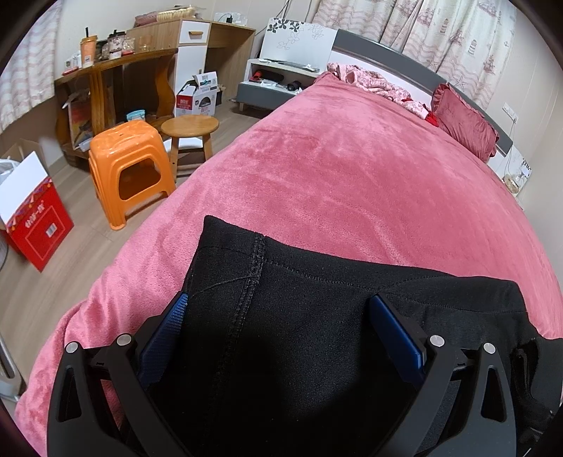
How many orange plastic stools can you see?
I can see one orange plastic stool.
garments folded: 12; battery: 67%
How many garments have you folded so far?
I have folded 12 garments so far.
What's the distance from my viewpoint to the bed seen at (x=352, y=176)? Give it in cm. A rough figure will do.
23 centimetres
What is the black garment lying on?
The pink bed cover.
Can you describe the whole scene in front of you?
I'm in a bedroom, looking over a large bed with a pink cover and a piece of black clothing spread near my gripper. On the left there are stools, a wooden table and desk, and a red box on the wood-look floor. Patterned curtains hang at the back, and a reddish pillow lies near the head of the bed.
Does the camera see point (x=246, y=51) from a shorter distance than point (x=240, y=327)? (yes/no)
no
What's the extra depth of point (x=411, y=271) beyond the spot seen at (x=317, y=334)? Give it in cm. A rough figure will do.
3 centimetres
